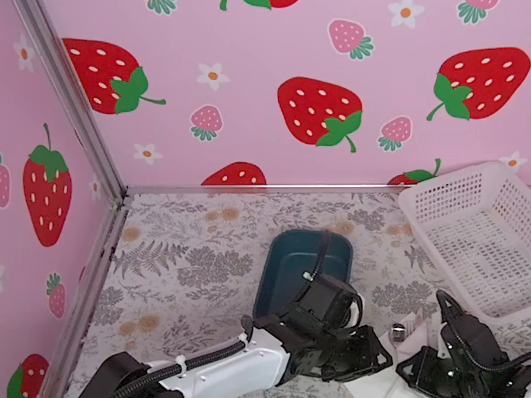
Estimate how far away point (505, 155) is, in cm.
121.9
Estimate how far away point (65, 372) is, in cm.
98.3
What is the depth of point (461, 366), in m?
0.738
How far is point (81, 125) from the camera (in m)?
1.096
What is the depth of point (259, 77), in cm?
106.8
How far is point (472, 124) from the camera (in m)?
1.148
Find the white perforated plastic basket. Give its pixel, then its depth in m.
(501, 253), 1.123 m
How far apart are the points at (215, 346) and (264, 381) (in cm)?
7.9
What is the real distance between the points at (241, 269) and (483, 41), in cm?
65.3
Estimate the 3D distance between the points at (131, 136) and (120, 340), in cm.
44.8
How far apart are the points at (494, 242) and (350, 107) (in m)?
0.420
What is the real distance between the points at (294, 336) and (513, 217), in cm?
65.8
